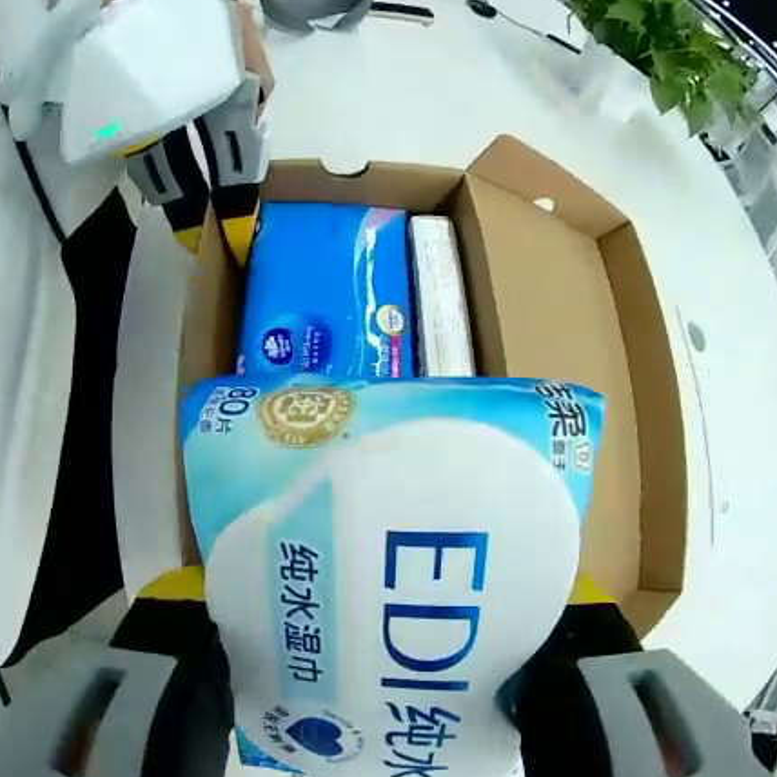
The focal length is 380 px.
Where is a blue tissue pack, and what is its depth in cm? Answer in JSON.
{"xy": [329, 291], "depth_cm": 20.8}
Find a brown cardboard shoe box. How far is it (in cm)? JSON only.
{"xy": [560, 287], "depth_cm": 22.2}
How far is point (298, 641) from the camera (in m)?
0.065
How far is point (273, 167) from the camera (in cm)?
19.2
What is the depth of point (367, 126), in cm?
32.5
